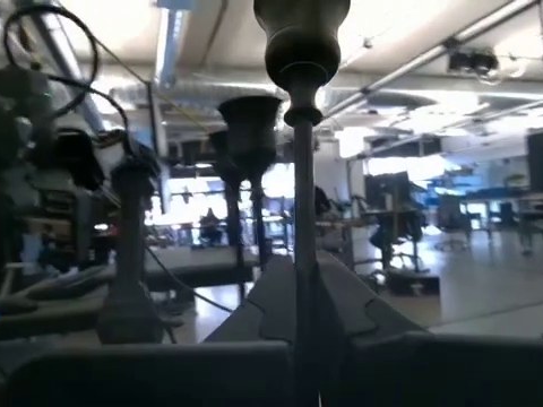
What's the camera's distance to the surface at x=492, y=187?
485.0 centimetres
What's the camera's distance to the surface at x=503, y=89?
489.1 centimetres
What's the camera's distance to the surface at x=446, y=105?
505.4 centimetres
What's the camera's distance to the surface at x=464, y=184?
491.3 centimetres
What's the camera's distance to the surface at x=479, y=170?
490.6 centimetres
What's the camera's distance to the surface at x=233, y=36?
383.3 centimetres
